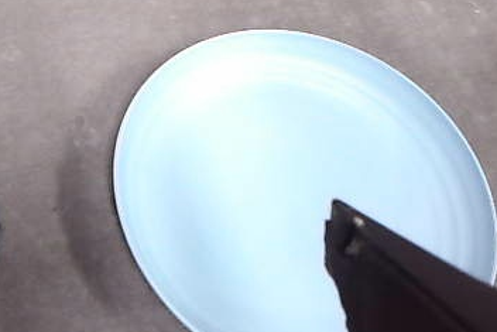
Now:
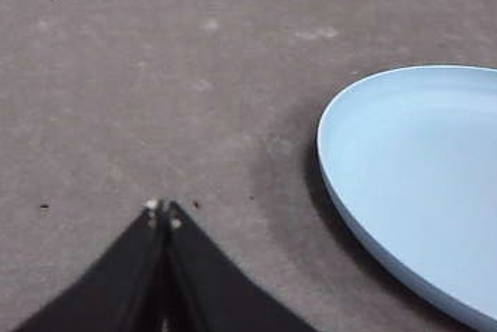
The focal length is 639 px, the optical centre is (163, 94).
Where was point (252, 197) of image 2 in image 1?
[54, 208]
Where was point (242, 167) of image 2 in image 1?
[47, 169]
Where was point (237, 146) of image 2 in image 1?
[45, 139]
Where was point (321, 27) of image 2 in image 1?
out of view
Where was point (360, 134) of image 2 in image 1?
[164, 121]
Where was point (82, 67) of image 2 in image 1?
out of view
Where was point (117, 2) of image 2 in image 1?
out of view
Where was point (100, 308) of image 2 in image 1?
on the gripper
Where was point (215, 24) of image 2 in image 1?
out of view
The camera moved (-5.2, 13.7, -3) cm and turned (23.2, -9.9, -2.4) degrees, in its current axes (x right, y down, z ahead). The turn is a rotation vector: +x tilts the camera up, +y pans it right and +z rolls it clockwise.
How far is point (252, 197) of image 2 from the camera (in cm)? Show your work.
Same point in image 1: (54, 208)
Lens distortion: small
With the camera's turn undone = (54, 208) rotated by (-23.2, 9.9, 2.4) degrees = (146, 506)
Parallax in y = 506 - 197 = 309 px
Pixels from centre = 506 - 94 = 412 px
Depth = (focal length * move down - pixels from centre * move ahead) / parallax = (639 * 13.7 - 412 * (-3)) / 309 = (8754.3 - (-1236)) / 309 = 9990.3 / 309 = 32.3 cm
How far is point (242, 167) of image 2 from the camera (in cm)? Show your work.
Same point in image 1: (47, 169)
Lens distortion: small
With the camera's turn undone = (47, 169) rotated by (-23.2, 9.9, 2.4) degrees = (142, 454)
Parallax in y = 454 - 167 = 287 px
Pixels from centre = 454 - 94 = 360 px
Depth = (focal length * move down - pixels from centre * move ahead) / parallax = (639 * 13.7 - 360 * (-3)) / 287 = (8754.3 - (-1080)) / 287 = 9834.3 / 287 = 34.3 cm
